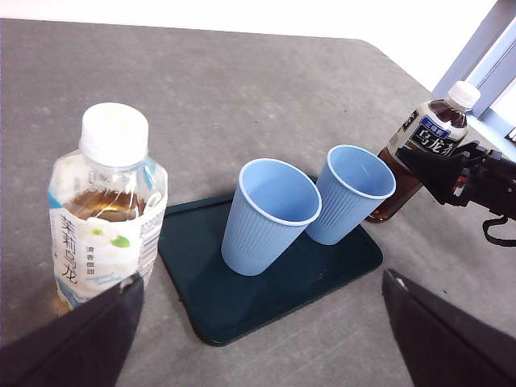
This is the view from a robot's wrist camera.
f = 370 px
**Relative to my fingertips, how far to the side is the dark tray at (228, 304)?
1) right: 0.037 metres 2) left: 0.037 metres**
2)

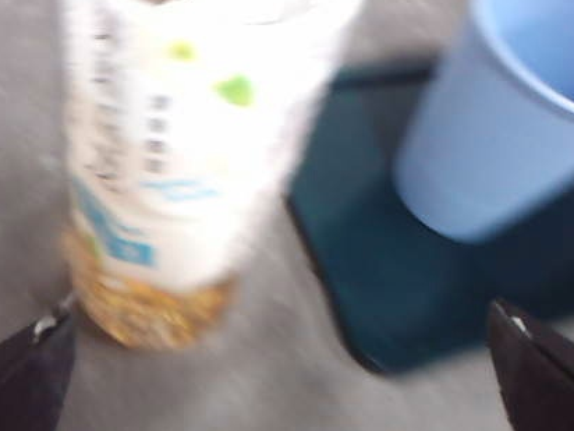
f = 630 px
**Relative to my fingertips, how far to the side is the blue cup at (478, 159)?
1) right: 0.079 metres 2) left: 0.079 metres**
1)

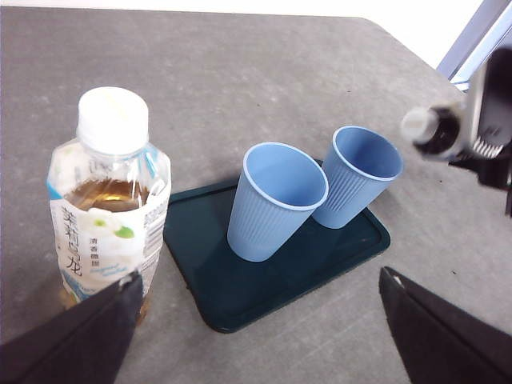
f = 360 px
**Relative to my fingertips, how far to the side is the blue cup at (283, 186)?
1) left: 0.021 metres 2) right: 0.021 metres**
2)

